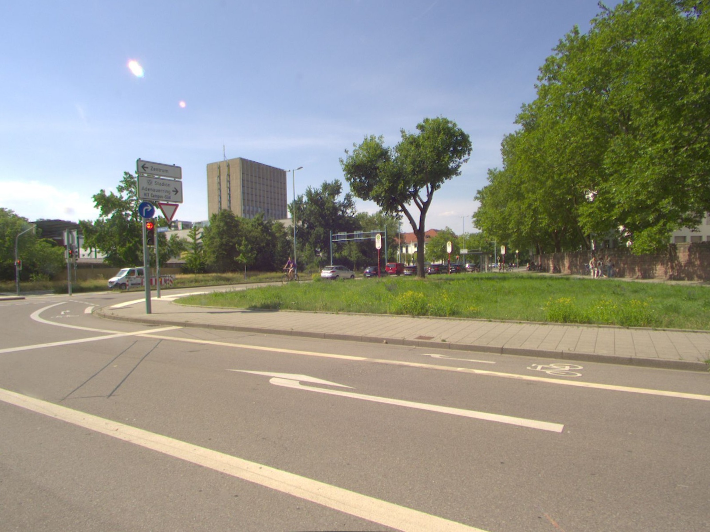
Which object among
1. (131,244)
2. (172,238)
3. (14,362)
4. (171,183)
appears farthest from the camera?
(172,238)

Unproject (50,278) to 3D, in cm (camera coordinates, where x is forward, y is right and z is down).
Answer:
(5157, -3709, 150)

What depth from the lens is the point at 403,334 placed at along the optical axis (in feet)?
32.2

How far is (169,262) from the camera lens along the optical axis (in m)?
73.4

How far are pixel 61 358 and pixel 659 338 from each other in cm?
1147

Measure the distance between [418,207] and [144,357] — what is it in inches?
953

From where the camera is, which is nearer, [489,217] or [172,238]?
[489,217]

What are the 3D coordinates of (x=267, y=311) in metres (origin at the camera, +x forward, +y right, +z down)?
(14.73, -2.97, 1.49)

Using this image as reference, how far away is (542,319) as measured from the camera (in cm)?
1071

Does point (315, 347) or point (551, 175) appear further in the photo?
point (551, 175)

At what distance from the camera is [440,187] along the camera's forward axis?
29.8m

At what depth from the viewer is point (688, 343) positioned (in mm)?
8255

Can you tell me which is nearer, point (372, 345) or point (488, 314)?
point (372, 345)

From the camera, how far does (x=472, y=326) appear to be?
34.8 ft

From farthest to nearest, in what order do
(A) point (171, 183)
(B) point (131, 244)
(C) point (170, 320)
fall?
(B) point (131, 244) → (A) point (171, 183) → (C) point (170, 320)

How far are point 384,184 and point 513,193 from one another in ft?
63.5

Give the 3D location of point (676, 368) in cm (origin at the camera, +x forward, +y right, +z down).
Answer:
(692, 496, 153)

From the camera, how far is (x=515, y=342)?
8.62 metres

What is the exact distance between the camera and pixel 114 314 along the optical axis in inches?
594

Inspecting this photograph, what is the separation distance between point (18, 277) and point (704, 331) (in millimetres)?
62876

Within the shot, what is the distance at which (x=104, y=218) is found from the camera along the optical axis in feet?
179

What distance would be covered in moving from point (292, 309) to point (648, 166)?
2104cm

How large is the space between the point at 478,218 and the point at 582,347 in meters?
60.5
